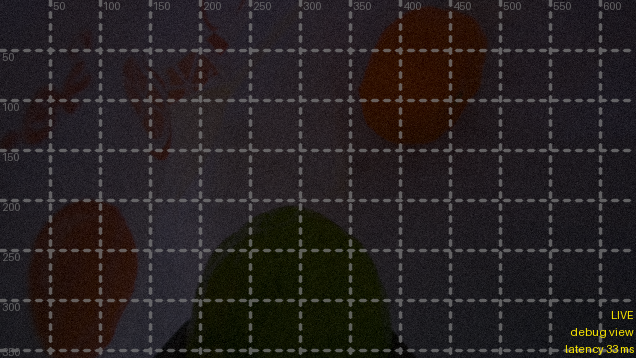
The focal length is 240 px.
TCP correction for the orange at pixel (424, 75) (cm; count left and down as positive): [-7.4, -8.4]
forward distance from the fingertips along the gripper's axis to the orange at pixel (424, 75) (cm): 7.7
